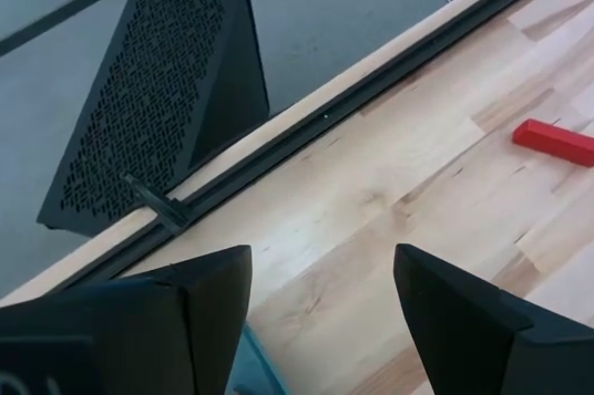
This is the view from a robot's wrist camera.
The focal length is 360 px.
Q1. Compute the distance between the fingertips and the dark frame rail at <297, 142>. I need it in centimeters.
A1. 24.6 centimeters.

